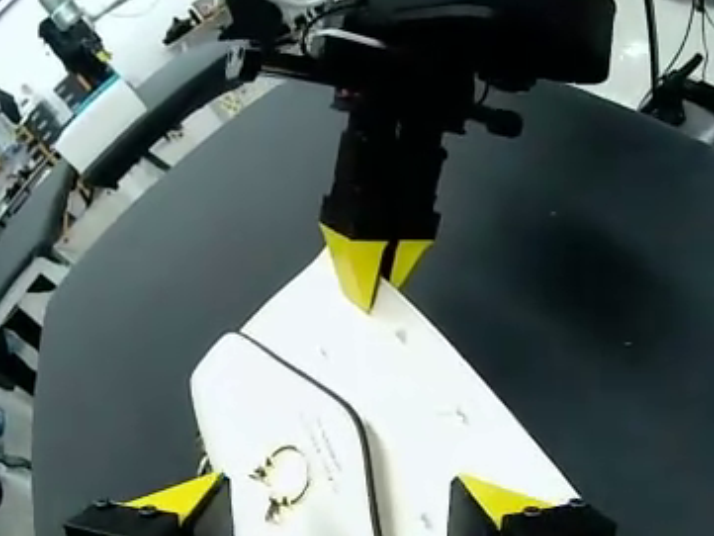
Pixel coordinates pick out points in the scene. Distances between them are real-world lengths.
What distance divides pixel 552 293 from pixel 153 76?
96.48 inches

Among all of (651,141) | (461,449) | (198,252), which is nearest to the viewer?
(461,449)

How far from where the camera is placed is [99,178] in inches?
47.91

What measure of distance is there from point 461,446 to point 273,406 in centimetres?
8.7

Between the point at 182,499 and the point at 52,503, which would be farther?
the point at 52,503

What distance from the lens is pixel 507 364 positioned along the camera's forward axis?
0.686ft

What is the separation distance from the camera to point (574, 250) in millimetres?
235

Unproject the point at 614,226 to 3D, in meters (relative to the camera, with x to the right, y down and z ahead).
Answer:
(0.165, -0.033, 0.233)

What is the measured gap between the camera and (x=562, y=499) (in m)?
0.102

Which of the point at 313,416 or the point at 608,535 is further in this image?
the point at 313,416

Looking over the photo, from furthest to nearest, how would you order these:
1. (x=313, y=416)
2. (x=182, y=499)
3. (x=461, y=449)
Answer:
1. (x=313, y=416)
2. (x=461, y=449)
3. (x=182, y=499)

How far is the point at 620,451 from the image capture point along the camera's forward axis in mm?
154

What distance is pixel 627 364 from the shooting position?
0.585ft

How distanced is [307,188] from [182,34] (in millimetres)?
4953

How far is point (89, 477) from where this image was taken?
0.935 feet

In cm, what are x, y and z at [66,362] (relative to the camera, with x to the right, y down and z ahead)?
(-37.1, 10.8, 43.1)

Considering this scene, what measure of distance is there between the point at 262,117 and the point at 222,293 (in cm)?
35.7

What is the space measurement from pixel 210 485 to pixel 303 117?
506 millimetres

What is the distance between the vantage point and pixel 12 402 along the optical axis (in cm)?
122.5

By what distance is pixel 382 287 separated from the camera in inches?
7.69

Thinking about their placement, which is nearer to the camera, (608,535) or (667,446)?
(608,535)

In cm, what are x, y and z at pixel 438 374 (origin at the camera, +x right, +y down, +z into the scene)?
(3.2, 4.1, 15.7)

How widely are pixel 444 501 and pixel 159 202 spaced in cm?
59.1
